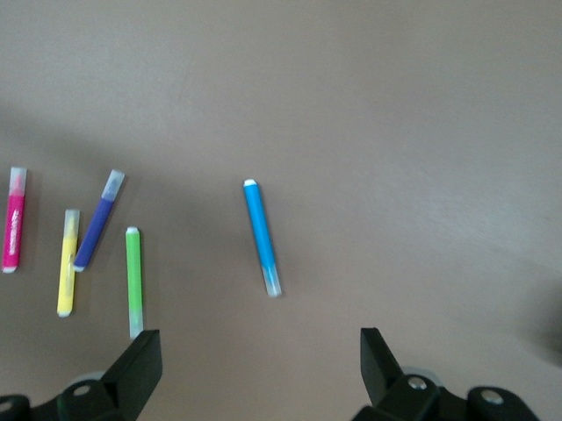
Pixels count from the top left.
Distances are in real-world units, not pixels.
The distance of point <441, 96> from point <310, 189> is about 0.17 m.
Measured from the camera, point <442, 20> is 0.36 m away.
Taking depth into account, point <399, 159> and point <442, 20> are 0.15 m apart.
